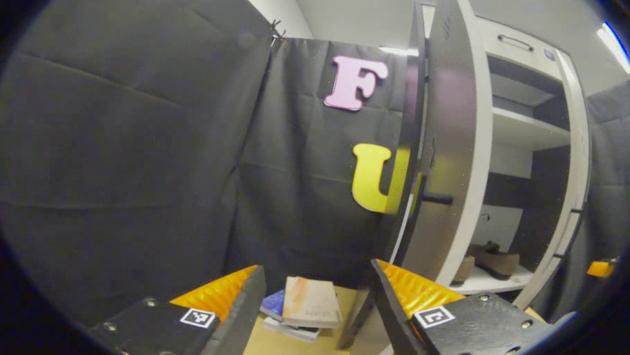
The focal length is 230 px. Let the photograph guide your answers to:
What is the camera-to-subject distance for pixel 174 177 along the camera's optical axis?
646 millimetres

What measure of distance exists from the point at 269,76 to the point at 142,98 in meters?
0.741

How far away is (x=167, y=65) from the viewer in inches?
19.15

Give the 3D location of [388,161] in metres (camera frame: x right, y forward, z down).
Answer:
(0.332, 0.965, -0.075)

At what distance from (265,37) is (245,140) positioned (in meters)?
0.678

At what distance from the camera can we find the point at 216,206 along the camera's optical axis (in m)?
0.891

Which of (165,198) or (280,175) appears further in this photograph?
(280,175)

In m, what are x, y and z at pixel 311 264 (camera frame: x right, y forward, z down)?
(-0.018, 1.033, 0.497)

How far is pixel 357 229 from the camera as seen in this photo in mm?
1000

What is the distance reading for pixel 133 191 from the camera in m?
0.493

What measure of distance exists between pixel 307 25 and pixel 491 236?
254.8cm

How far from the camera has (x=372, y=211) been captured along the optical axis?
991 mm

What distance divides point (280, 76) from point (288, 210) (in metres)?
0.777

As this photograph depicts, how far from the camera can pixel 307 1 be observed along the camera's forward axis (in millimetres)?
1524

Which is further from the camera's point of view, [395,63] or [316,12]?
[316,12]

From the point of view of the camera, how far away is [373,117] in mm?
982

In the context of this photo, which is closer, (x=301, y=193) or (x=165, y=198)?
(x=165, y=198)

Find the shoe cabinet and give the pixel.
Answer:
(533, 131)
